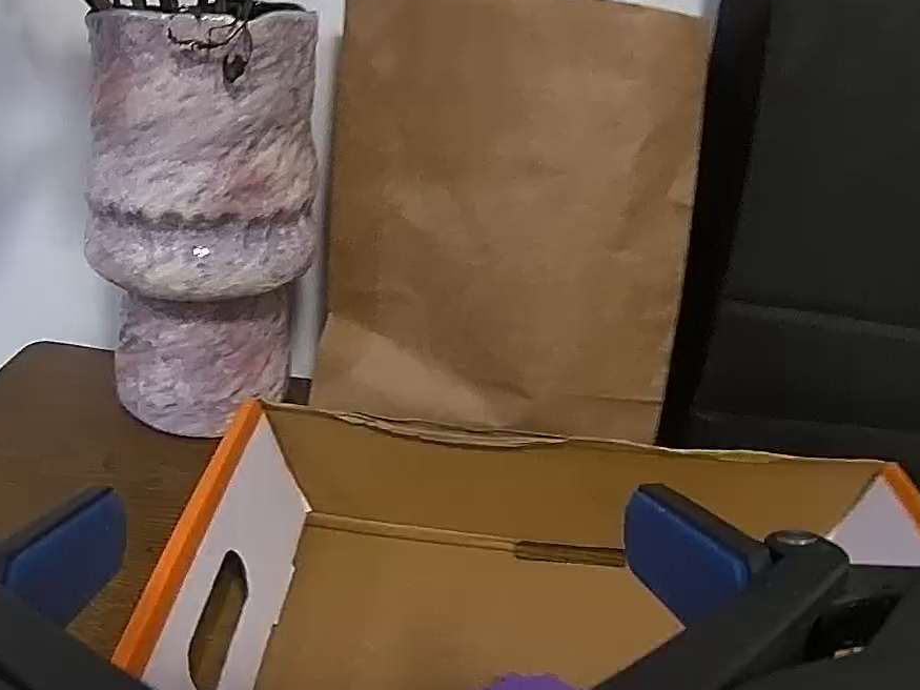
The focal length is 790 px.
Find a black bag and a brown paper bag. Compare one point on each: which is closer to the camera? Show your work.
Black bag: at (910, 125), depth ≈ 32.8 cm
Brown paper bag: at (513, 167), depth ≈ 41.1 cm
Compare the depths: 32.8 < 41.1
Closer: black bag
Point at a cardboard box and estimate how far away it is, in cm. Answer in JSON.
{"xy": [408, 562], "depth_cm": 36.1}
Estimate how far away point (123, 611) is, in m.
0.312
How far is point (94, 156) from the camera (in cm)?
39.0
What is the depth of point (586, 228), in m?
0.407
